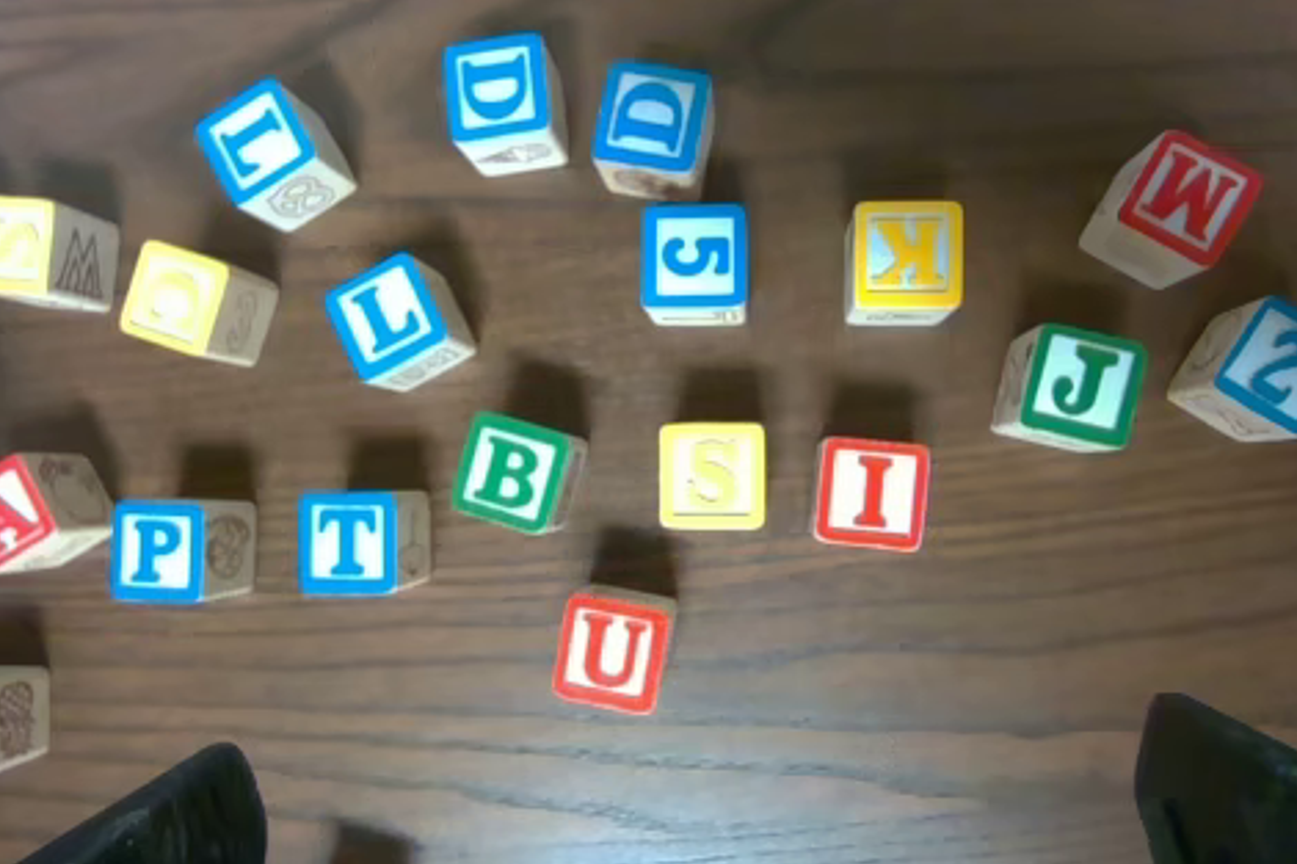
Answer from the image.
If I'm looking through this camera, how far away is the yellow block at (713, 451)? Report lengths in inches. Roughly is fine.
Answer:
About 10 in from the camera.
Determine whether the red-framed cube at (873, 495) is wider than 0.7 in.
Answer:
Yes
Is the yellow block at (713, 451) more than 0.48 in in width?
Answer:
Yes
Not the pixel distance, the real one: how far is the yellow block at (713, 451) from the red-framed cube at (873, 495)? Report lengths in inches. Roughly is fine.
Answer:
I'd say 2 in.
